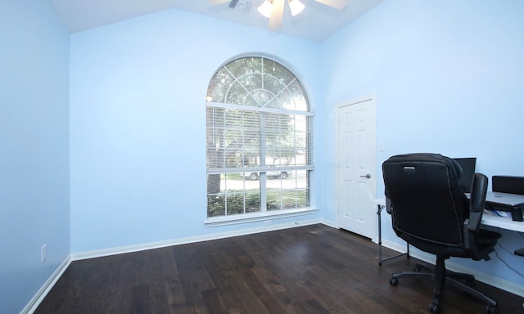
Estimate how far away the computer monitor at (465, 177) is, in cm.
209.0
